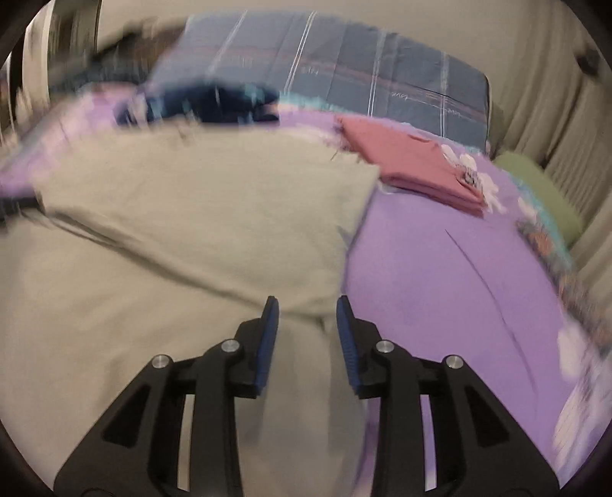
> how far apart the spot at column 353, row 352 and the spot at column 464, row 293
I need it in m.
0.129 m
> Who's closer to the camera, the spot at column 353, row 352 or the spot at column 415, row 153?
The spot at column 353, row 352
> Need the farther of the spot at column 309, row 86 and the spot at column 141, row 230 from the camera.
The spot at column 309, row 86
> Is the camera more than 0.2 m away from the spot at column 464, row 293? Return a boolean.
False
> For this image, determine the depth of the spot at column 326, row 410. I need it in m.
0.091 m
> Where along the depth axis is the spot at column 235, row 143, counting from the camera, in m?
0.262 m
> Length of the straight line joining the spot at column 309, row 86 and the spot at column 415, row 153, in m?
0.587 m
